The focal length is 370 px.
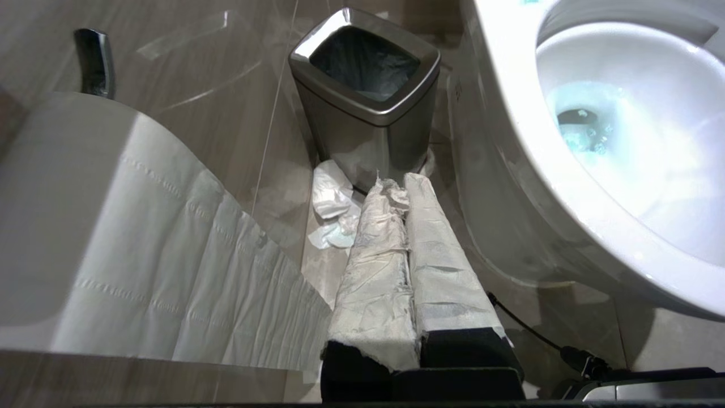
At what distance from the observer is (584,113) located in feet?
2.003

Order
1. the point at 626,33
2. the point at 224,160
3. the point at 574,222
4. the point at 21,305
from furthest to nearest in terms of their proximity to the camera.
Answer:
the point at 626,33
the point at 224,160
the point at 574,222
the point at 21,305

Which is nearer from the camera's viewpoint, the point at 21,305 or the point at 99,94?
the point at 21,305

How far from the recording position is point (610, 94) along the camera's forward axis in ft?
1.909

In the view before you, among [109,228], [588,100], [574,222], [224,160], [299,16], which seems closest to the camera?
[109,228]

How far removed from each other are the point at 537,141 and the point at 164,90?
36.1 centimetres

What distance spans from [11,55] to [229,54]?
26.7 centimetres

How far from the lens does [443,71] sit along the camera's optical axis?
1.004 m

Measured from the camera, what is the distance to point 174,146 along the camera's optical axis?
0.612 ft

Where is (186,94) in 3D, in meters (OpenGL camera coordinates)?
(-0.176, 0.111, -0.361)

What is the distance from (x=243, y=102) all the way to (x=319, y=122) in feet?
0.720

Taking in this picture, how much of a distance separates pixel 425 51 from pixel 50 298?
0.602 meters

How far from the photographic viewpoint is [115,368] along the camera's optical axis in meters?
0.278

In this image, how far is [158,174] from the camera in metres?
0.177

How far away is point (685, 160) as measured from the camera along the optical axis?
497 millimetres

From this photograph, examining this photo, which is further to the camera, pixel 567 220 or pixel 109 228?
pixel 567 220

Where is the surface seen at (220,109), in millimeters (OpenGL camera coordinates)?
(-169, 115, -431)

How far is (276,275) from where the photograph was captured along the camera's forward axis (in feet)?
1.131

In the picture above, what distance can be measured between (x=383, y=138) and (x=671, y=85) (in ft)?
1.378

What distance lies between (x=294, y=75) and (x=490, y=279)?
21.76 inches

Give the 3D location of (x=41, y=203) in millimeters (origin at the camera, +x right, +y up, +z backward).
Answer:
(-126, 1, -141)

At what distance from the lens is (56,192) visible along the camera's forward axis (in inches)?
5.69
